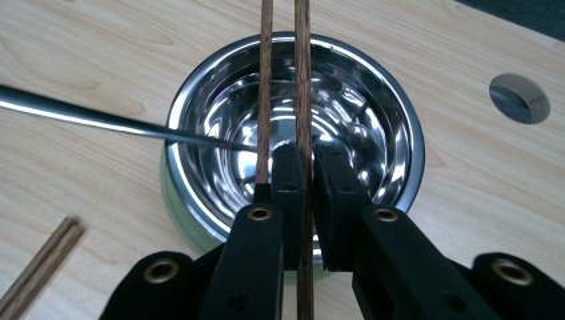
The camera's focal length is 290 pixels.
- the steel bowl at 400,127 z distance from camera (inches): 6.5
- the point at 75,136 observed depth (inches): 7.9
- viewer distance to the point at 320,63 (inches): 7.3
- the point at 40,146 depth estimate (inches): 7.7
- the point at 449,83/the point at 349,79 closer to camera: point at 349,79
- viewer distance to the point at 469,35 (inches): 10.3
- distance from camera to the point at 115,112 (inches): 8.2
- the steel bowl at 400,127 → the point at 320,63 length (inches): 2.5
